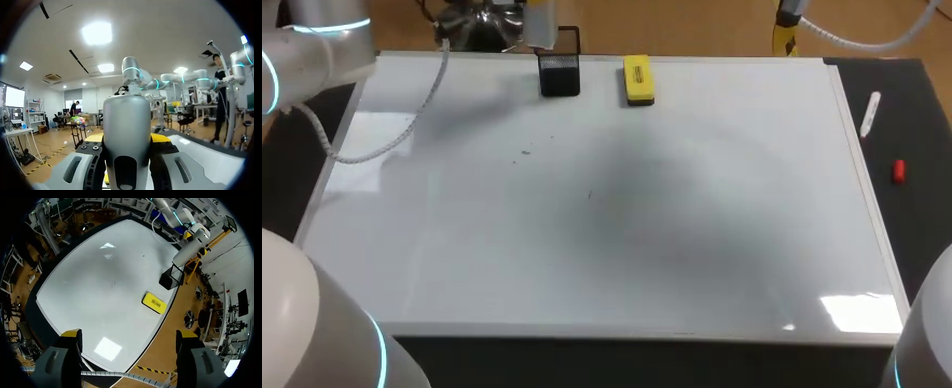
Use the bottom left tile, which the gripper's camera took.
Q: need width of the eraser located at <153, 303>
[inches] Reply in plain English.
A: The real-world width of the eraser located at <153, 303> is close to 2.2 in.
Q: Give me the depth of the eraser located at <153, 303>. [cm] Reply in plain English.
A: The eraser located at <153, 303> appears at a camera distance of 33.5 cm.
